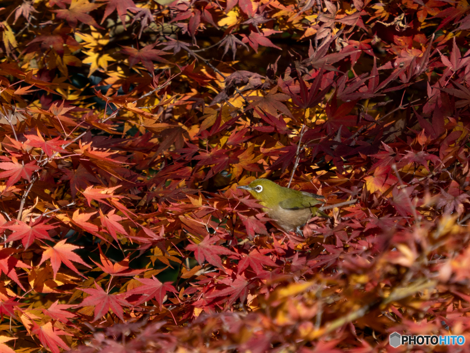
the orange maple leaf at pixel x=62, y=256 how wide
5.0 cm
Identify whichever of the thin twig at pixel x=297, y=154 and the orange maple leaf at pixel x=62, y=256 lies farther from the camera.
the thin twig
